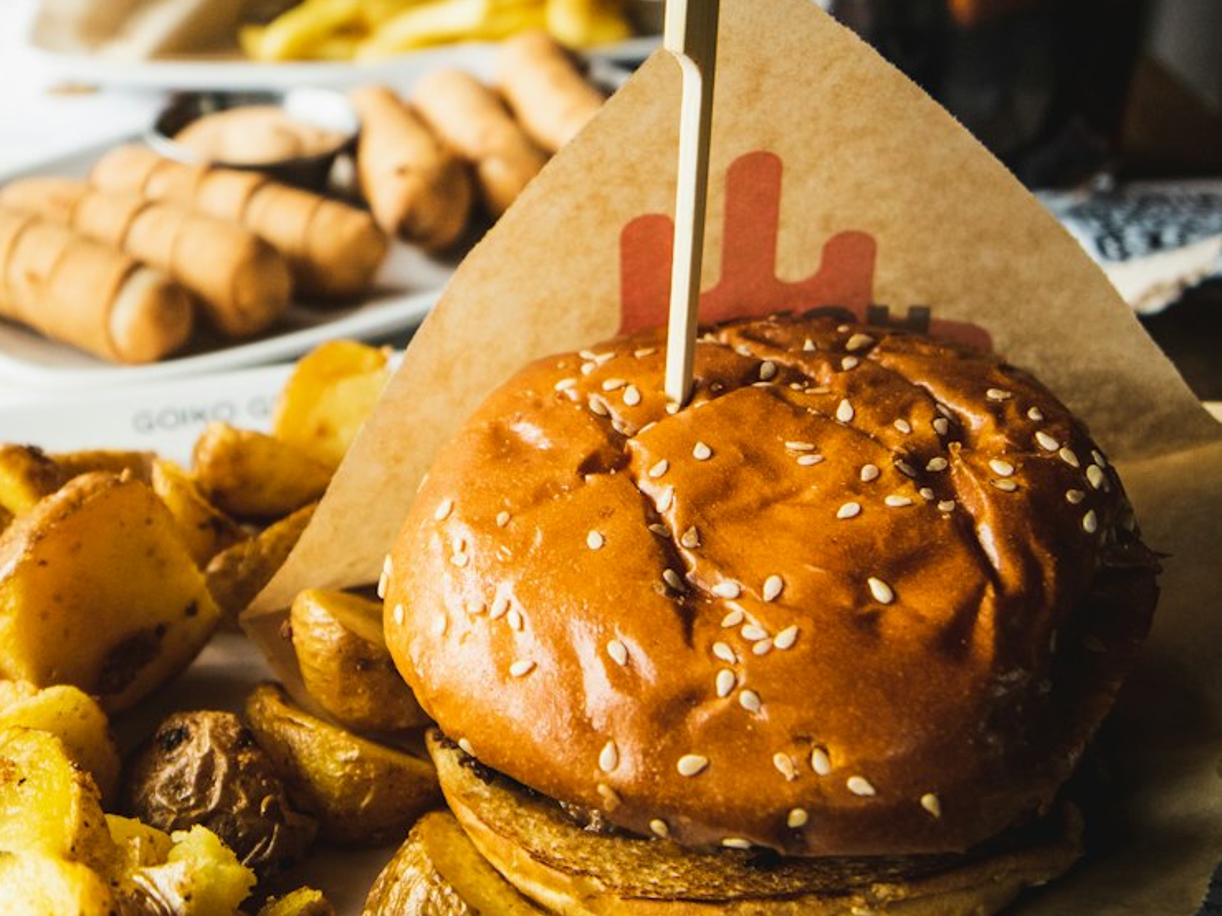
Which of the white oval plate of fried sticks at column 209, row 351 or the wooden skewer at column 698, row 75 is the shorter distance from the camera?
The wooden skewer.
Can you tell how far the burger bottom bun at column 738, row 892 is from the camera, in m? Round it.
0.34 m.
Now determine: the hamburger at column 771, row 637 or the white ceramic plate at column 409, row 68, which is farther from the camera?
The white ceramic plate.
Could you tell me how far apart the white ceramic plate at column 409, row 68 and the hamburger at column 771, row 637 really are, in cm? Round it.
37 cm.
